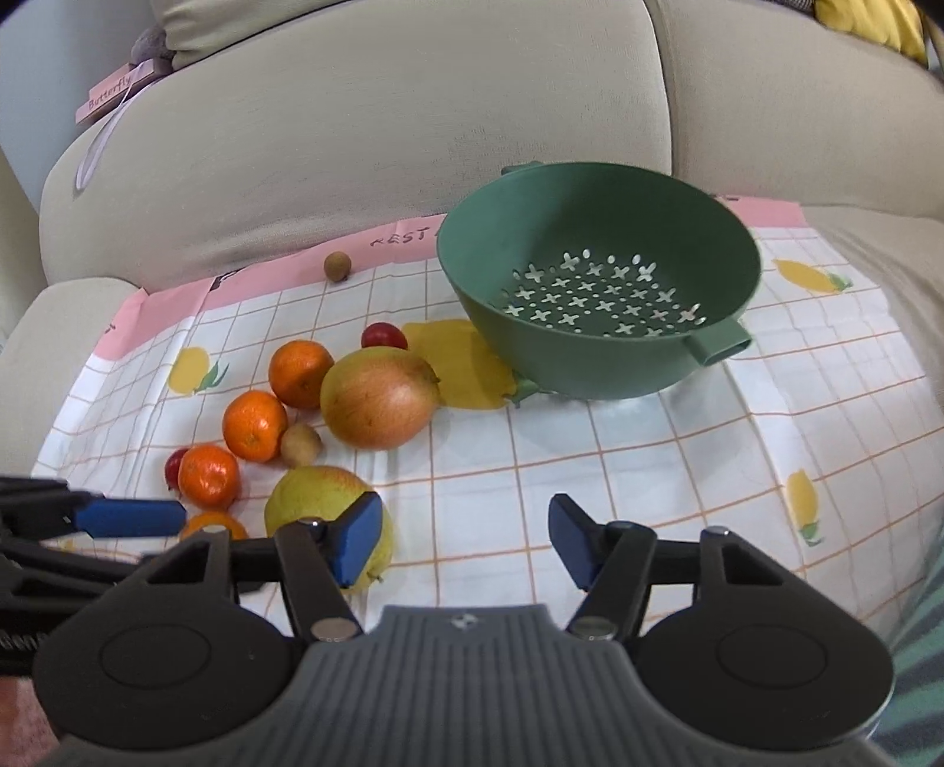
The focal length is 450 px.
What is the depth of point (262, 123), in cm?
39.8
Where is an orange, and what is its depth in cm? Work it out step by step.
Position in the image: (300, 366)
Endpoints: (287, 405), (309, 340)
Apparent size = √((309 − 287)² + (405 − 340)²) = 69 px
Actual size ≈ 4.5 cm
Distance from the camera = focal length × actual size ÷ apparent size = 450 × 4.5 ÷ 69 = 29.3 cm
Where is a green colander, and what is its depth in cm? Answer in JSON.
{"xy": [607, 281], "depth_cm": 32.7}
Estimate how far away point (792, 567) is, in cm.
17.5
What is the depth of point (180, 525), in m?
0.175
